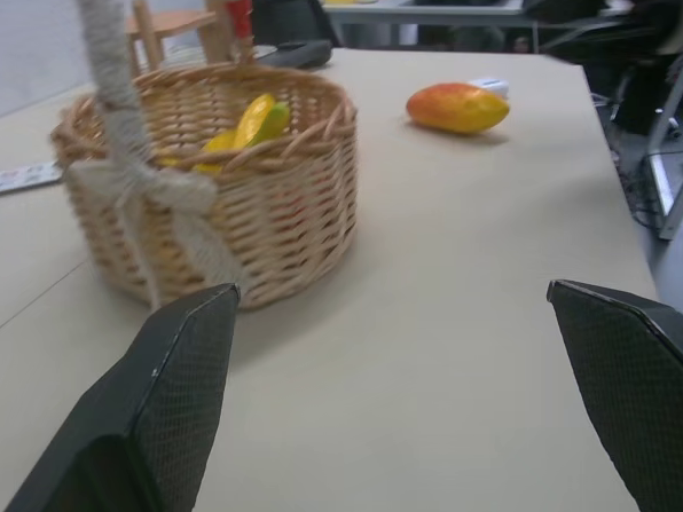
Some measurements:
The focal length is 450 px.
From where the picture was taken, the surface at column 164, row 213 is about 22.0 cm away.
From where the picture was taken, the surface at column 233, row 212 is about 23.4 cm away.
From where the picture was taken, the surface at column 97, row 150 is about 22.1 cm away.
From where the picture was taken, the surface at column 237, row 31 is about 35.7 cm away.
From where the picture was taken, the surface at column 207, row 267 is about 24.9 cm away.
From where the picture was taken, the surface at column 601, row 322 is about 8.2 cm away.
